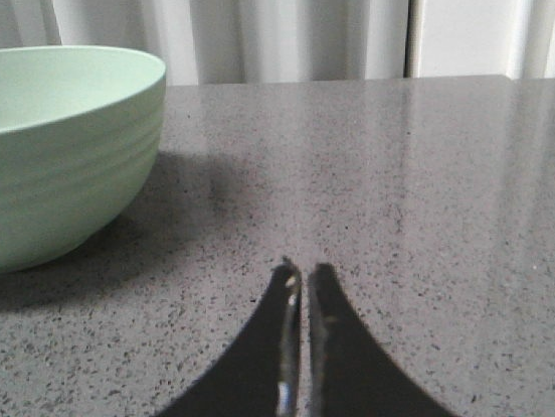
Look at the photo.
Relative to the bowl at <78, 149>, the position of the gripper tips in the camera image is lower.
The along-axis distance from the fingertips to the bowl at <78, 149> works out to 11.6 cm.
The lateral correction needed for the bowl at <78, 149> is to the left.
